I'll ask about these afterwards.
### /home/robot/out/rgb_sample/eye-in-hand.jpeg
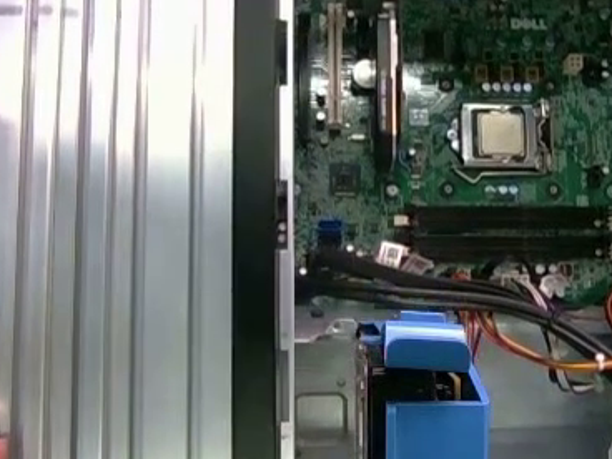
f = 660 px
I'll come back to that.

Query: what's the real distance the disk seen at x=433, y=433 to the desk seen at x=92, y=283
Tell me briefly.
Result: I'd say 40cm.
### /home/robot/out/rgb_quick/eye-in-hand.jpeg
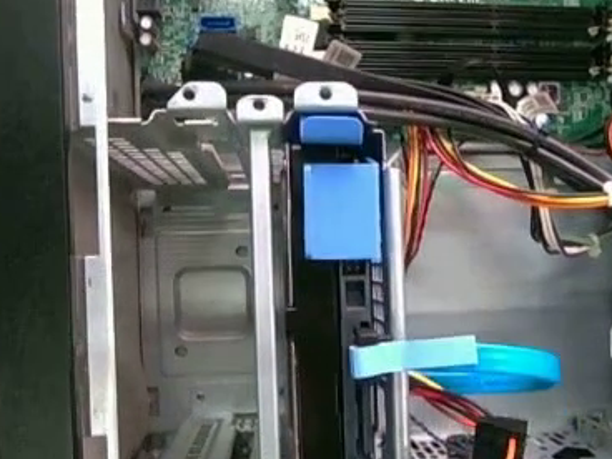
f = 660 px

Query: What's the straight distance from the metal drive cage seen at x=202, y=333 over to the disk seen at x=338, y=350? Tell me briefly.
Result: ~16cm
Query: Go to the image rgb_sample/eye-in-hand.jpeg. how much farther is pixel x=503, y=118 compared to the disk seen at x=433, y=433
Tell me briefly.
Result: Around 34cm, I think.
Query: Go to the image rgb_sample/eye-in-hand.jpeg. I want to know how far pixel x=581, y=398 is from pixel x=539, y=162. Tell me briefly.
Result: My estimate is 17cm.
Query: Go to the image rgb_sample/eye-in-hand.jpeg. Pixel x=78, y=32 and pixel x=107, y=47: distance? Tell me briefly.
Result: 2cm
